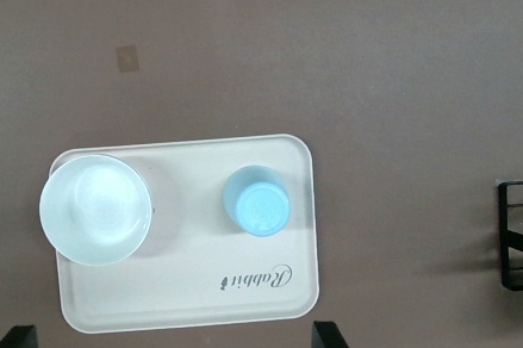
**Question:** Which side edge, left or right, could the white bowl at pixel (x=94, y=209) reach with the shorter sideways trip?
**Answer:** left

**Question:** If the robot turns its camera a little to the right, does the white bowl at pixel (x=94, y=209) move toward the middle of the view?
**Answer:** no

